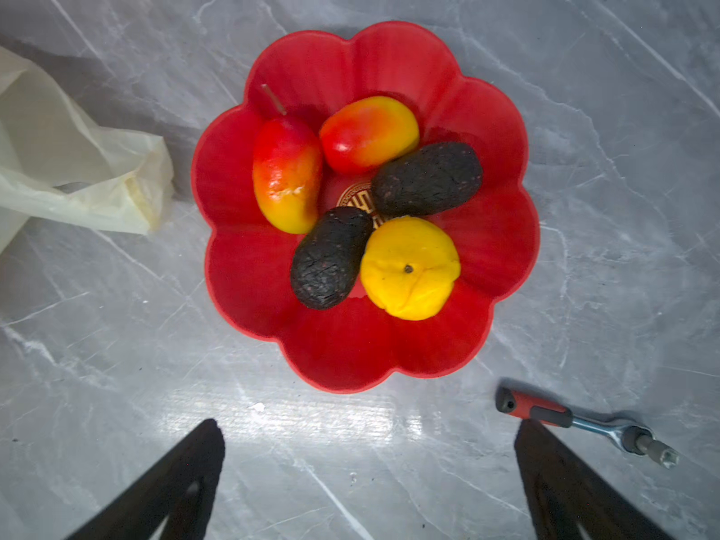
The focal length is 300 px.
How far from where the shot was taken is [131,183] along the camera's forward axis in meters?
0.205

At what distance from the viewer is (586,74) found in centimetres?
27.3

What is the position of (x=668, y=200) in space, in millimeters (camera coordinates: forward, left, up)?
(276, -297, 63)

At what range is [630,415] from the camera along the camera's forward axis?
0.279m

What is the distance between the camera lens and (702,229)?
0.278 meters

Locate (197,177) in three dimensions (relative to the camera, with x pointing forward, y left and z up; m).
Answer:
(0.218, 0.114, 0.061)

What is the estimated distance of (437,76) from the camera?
22.8 cm

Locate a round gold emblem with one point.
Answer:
(357, 199)

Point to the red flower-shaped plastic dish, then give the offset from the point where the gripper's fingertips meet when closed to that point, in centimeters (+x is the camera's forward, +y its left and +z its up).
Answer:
(325, 65), offset (13.2, 2.9, 19.3)

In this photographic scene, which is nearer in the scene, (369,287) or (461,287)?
(369,287)

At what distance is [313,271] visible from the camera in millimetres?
211

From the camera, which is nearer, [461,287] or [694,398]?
[461,287]

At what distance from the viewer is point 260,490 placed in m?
0.273

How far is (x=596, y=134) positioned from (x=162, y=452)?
0.474 metres

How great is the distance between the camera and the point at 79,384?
0.269 metres

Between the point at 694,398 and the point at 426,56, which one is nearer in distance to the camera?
the point at 426,56

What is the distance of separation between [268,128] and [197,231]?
0.112m

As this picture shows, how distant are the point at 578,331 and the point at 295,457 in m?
0.281

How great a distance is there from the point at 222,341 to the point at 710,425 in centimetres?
46.5
